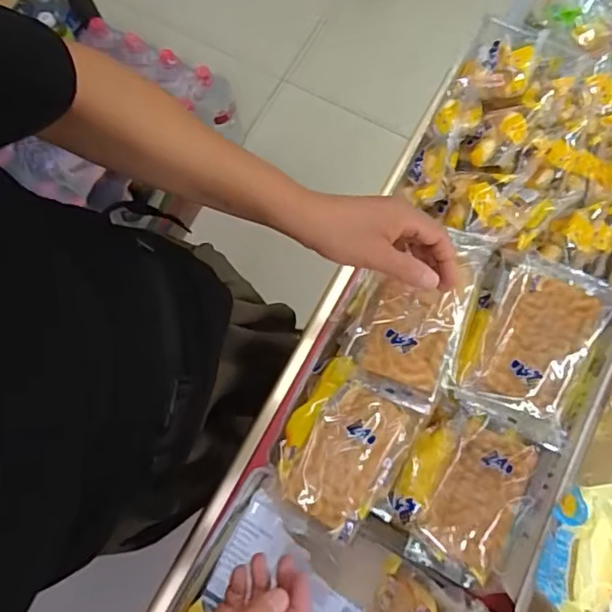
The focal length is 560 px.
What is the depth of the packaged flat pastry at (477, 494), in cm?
55.1
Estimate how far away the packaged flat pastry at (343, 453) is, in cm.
54.2
